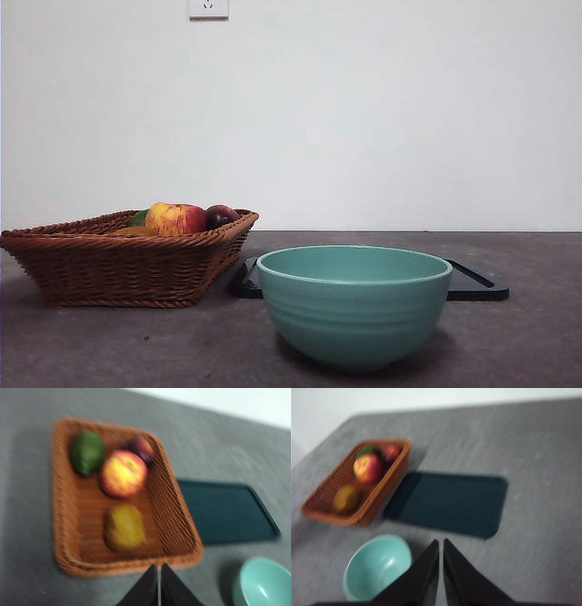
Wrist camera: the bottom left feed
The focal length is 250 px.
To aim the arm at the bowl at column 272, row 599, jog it 18.7 centimetres to the right and 21.5 centimetres down.
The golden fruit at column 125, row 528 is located 22.2 centimetres from the end effector's fingertips.
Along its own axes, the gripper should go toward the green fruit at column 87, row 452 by 11.5 centimetres to the left and 1.8 centimetres up.
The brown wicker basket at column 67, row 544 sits 19.6 centimetres from the gripper's fingertips.
